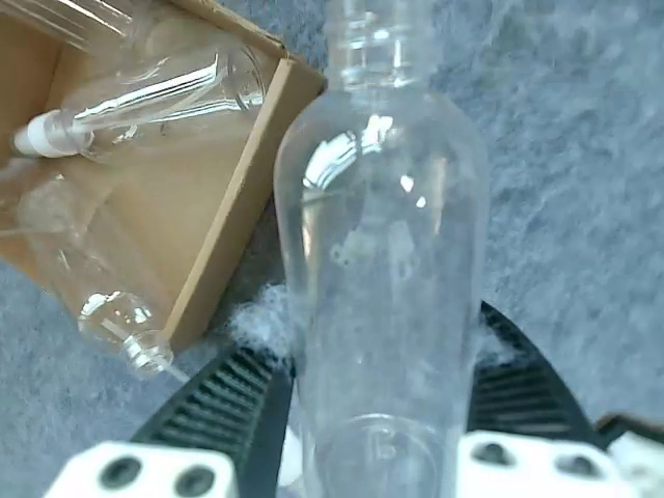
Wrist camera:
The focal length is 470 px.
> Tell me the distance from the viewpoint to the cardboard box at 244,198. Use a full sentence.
The cardboard box at 244,198 has a depth from the camera of 19.8 cm.
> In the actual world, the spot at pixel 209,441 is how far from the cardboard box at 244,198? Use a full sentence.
The 3D distance between the spot at pixel 209,441 and the cardboard box at 244,198 comes to 12.6 cm.
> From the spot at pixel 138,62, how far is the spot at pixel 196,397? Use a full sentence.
As the crow flies, the spot at pixel 138,62 to the spot at pixel 196,397 is 19.4 cm.
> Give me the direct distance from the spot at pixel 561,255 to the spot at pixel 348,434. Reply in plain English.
Straight-line distance, the spot at pixel 561,255 to the spot at pixel 348,434: 12.3 cm.
